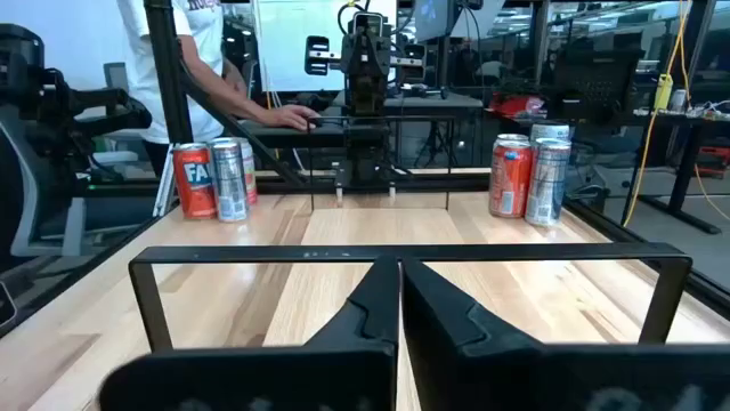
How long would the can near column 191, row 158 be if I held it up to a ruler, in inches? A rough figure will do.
Approx. 5 inches
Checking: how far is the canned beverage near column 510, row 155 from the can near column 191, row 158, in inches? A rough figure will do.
Approx. 20 inches
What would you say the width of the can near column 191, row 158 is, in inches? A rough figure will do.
Approx. 2 inches
